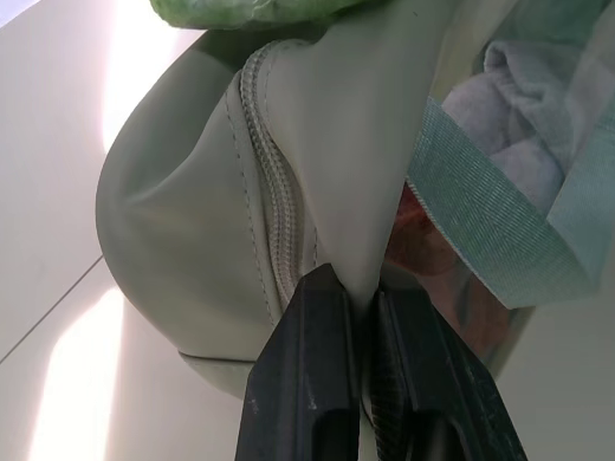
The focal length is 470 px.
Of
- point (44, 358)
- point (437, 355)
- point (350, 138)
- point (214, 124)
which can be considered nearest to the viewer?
point (437, 355)

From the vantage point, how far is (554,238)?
0.404ft

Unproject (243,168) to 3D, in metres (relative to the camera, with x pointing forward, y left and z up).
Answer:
(0.105, 0.014, 0.014)

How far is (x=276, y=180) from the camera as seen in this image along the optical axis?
0.103 m

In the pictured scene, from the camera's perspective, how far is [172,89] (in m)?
0.124

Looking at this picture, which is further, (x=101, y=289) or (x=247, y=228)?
(x=101, y=289)

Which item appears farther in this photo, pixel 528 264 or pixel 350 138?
pixel 528 264

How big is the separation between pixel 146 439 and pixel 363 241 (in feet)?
0.663

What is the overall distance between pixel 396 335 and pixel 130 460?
0.210m

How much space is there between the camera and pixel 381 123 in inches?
3.31

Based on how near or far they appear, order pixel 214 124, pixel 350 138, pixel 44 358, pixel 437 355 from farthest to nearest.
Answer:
pixel 44 358 → pixel 214 124 → pixel 350 138 → pixel 437 355

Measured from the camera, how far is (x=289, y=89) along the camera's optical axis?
0.319 ft

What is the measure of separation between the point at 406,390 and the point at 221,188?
2.55 inches

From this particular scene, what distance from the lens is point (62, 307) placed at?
0.291m

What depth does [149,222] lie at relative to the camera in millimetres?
118

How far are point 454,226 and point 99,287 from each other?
24.5cm

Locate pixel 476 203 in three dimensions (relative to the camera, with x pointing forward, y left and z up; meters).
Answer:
(0.116, -0.042, 0.007)

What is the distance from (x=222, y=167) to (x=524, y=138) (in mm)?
151

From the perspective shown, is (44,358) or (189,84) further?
(44,358)

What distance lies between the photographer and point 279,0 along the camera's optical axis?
9.8 cm

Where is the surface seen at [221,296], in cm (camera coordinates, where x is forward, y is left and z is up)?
(12.4, 2.3, -1.7)

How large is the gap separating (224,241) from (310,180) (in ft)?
0.107

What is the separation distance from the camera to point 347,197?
85 millimetres
